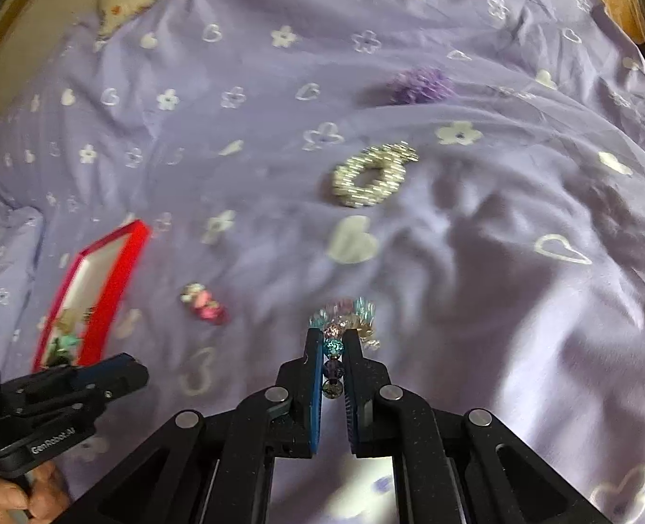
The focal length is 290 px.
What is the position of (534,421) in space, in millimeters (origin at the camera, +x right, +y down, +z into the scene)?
(90, 69, 87)

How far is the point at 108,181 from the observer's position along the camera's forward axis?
475mm

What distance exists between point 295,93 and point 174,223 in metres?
0.263

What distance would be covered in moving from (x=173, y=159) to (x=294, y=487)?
1.611 ft

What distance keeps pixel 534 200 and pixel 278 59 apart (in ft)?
1.483

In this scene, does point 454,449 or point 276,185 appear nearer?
point 454,449

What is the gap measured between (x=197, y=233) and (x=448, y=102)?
12.16 inches

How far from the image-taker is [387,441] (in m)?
0.063

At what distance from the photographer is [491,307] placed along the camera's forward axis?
0.125 m

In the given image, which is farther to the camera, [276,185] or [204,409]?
[276,185]

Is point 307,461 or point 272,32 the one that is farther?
point 272,32

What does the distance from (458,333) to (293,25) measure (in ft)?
1.670

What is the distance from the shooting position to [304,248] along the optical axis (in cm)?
21.3

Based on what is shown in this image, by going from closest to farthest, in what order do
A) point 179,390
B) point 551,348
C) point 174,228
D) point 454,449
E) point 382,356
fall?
point 454,449, point 551,348, point 382,356, point 179,390, point 174,228

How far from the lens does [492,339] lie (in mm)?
115

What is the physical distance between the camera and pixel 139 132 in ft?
1.501

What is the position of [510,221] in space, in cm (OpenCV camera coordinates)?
(11.7, -2.5, 15.5)

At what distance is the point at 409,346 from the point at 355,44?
1.509 ft

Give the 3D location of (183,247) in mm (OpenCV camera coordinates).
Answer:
(-148, -16, 288)

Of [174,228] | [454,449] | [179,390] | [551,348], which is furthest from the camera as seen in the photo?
[174,228]

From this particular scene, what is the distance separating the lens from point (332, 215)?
22.0cm

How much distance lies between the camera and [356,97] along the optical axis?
340 millimetres

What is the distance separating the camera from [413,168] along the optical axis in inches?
8.62
